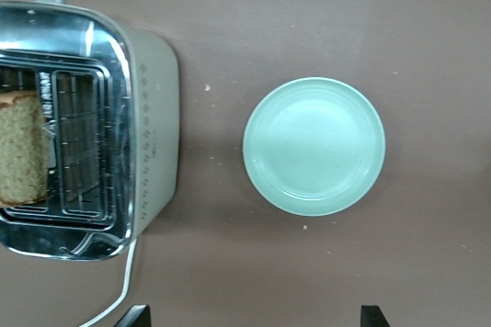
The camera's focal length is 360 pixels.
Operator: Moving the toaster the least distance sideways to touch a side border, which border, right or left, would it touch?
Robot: Left.
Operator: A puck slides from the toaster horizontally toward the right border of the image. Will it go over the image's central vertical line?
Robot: Yes.
